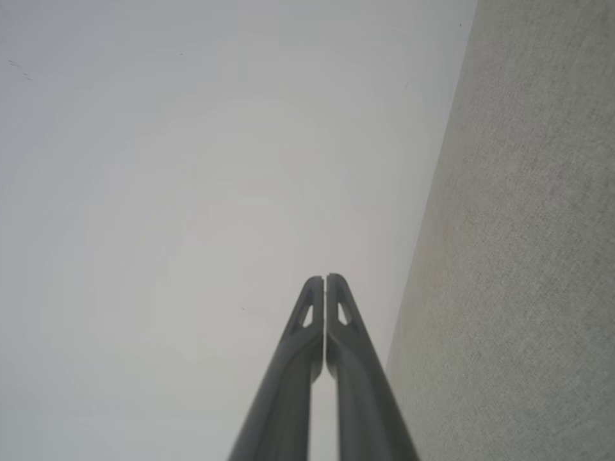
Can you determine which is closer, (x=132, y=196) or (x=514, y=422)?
(x=514, y=422)

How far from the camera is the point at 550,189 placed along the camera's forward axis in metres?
0.173

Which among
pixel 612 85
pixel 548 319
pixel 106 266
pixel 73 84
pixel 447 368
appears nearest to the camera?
pixel 612 85

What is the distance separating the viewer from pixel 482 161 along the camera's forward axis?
0.830ft

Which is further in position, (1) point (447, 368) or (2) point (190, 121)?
(2) point (190, 121)

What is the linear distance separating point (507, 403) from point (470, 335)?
6.0 centimetres

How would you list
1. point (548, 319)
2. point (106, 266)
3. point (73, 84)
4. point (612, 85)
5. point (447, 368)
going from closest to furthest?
point (612, 85), point (548, 319), point (447, 368), point (73, 84), point (106, 266)

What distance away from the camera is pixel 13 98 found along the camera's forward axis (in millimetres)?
464

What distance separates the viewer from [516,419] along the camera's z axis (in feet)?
0.651

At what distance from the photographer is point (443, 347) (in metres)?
0.319

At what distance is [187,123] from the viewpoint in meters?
0.493

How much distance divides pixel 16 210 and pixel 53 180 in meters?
0.096

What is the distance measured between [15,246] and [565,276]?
0.772 meters

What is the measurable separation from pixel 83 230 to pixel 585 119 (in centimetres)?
66.4

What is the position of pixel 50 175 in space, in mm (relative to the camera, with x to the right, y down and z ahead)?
(-412, -88, 511)

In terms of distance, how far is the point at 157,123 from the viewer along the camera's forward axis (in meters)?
0.488

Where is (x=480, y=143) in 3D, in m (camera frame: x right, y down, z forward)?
(0.147, -0.074, 0.260)

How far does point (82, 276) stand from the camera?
0.590 m

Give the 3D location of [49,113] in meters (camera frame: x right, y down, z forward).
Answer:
(-0.386, -0.176, 0.473)

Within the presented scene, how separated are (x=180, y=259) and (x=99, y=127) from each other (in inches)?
9.76

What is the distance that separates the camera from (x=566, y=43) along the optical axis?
164mm

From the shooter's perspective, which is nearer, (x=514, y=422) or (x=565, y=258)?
(x=565, y=258)

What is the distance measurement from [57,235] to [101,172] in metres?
0.152
